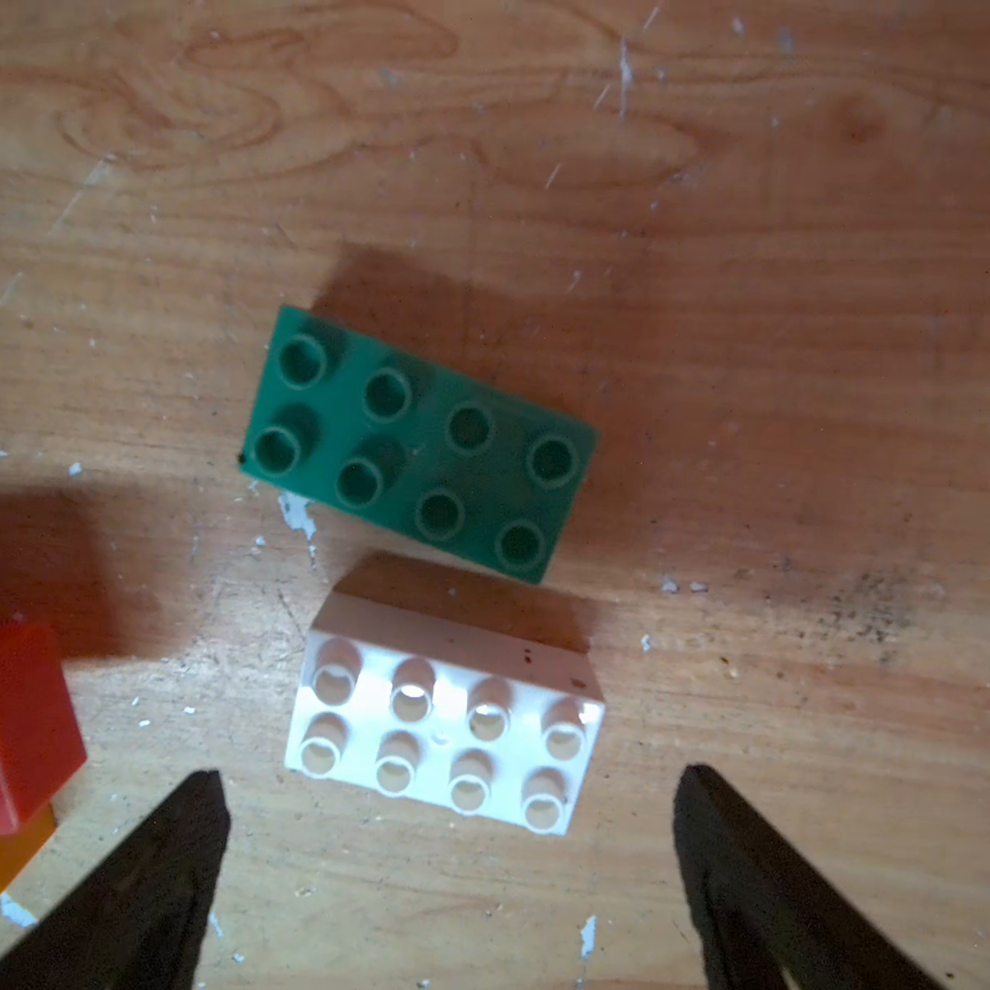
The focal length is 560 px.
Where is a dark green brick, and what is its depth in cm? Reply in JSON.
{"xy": [419, 446], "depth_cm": 10.6}
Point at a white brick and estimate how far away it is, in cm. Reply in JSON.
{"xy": [450, 728], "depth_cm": 11.9}
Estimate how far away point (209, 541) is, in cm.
13.3
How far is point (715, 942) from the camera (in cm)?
8.5
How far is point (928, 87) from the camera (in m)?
0.110
